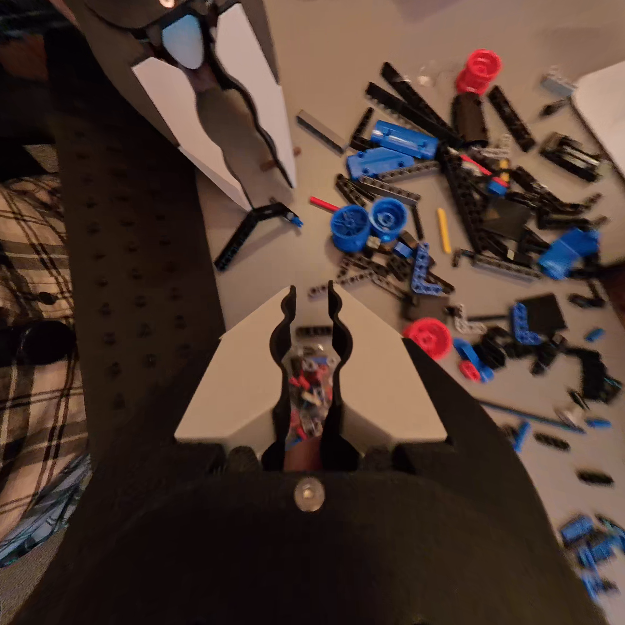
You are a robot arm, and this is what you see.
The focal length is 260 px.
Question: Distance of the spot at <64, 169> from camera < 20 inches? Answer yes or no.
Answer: yes

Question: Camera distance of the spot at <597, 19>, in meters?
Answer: 0.272 meters

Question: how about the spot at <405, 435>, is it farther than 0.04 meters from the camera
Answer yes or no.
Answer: yes

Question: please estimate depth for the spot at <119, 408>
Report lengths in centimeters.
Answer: 17.5 centimeters

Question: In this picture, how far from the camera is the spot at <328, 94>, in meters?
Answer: 0.248 meters

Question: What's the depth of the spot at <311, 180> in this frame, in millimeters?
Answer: 232 millimeters

